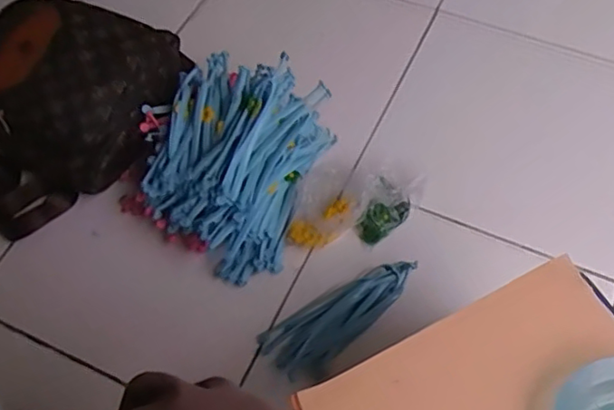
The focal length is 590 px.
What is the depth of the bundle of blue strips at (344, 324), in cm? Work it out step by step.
Edge pixels: (271, 359), (416, 265)
Physical size ≈ 23.0 cm
Size in the image = √((416 − 271)² + (359 − 265)²) = 173 px
Depth = focal length × physical size / size in the image = 590 × 23.0 / 173 = 78.4 cm
